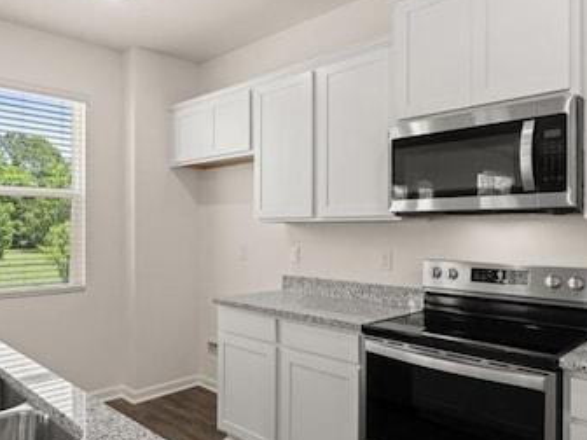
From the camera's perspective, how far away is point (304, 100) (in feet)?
9.82

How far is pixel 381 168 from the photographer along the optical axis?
8.73 ft

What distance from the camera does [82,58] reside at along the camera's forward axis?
3.73m

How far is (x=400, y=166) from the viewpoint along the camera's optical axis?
8.07ft

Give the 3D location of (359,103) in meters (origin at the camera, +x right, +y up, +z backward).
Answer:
(0.33, 0.61, -2.75)

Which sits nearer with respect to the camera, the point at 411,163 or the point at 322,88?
the point at 411,163

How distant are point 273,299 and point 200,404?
1296 millimetres

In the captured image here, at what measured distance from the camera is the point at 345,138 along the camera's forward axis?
2805 millimetres

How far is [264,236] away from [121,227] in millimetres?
1182

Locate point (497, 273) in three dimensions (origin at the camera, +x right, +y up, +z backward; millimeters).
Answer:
(924, -247, -2426)

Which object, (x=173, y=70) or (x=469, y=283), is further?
(x=173, y=70)

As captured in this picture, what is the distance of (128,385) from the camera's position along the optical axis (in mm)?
3867

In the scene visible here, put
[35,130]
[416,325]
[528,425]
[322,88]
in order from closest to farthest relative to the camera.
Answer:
[528,425]
[416,325]
[322,88]
[35,130]

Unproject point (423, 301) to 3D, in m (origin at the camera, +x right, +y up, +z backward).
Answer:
(0.67, -0.43, -2.73)

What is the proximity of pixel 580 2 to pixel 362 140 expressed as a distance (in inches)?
42.4

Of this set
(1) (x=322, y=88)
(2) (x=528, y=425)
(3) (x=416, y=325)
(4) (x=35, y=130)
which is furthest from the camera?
(4) (x=35, y=130)

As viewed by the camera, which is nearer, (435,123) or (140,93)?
(435,123)

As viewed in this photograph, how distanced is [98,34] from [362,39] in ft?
6.17

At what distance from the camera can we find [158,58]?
13.2 feet

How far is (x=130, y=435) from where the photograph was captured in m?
1.02

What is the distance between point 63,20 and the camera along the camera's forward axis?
333 centimetres

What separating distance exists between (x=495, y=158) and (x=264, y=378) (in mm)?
1601

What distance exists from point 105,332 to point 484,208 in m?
2.95
